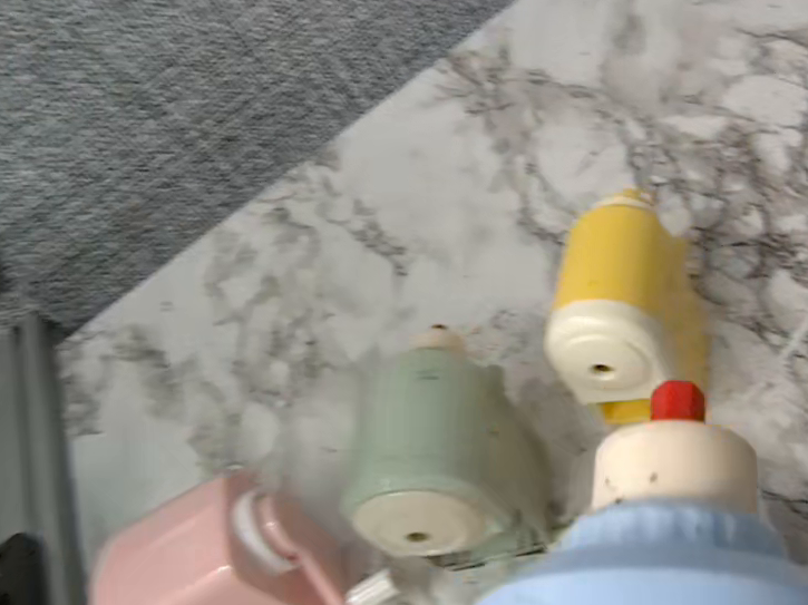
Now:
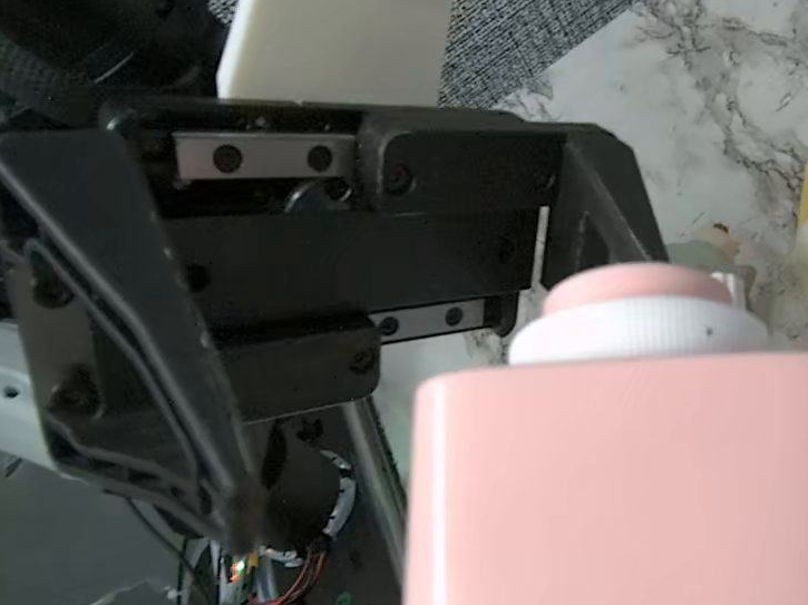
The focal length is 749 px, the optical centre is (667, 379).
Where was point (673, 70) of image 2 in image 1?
[471, 132]
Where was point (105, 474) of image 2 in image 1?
moved
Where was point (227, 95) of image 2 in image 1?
out of view
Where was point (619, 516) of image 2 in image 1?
out of view
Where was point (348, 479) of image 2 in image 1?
out of view
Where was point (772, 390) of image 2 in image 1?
moved
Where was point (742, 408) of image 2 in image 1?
moved
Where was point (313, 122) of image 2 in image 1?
moved
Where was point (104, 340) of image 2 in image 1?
out of view
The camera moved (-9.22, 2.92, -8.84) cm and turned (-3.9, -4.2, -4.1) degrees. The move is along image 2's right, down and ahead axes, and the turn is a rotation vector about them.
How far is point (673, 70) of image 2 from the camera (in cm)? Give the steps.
Same point in image 1: (471, 132)
Lens distortion: small, but non-square pixels can throw off triangulation
Estimated depth ≈ 61.2 cm
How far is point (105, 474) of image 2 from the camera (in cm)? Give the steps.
Same point in image 1: it moved, so can't triangulate
Estimated depth ≈ 15.1 cm
